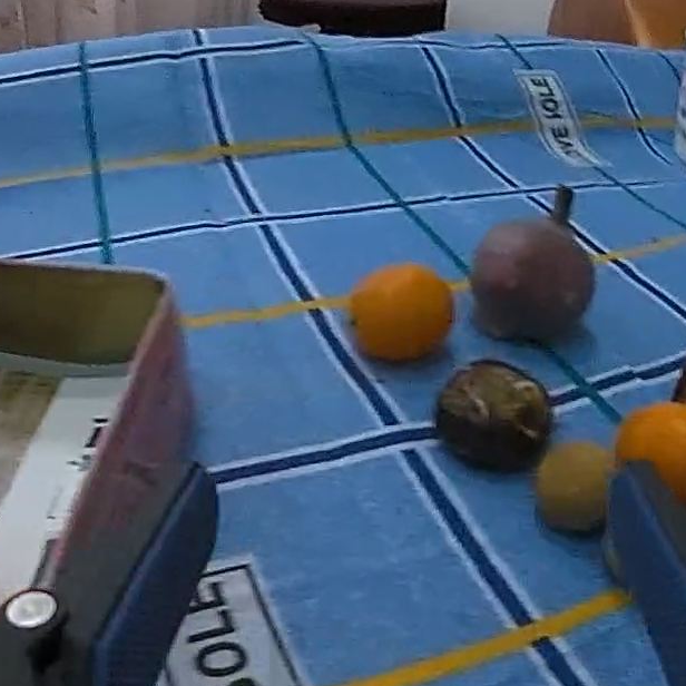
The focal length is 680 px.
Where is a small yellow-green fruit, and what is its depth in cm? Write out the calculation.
Pixel: (575, 471)
Endpoints: (563, 531), (580, 441)
Apparent size = √((580 - 563)² + (531 - 441)²) = 92 px
Actual size ≈ 2.7 cm
Distance = focal length · actual size / apparent size = 680 · 2.7 / 92 = 20.0 cm
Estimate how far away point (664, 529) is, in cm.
9.0
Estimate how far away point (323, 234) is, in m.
0.33
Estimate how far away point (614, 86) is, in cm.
49.6
